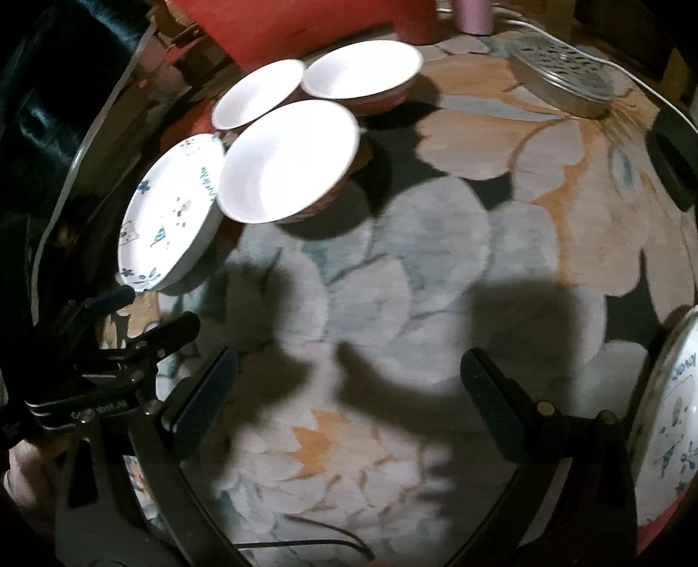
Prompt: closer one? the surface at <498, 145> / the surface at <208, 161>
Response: the surface at <498, 145>

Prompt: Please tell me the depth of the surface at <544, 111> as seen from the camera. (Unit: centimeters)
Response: 17.0cm

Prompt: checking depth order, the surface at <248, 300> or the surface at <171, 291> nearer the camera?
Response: the surface at <248, 300>

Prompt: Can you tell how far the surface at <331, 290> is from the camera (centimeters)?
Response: 18.9cm

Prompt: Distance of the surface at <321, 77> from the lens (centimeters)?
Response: 20.7cm

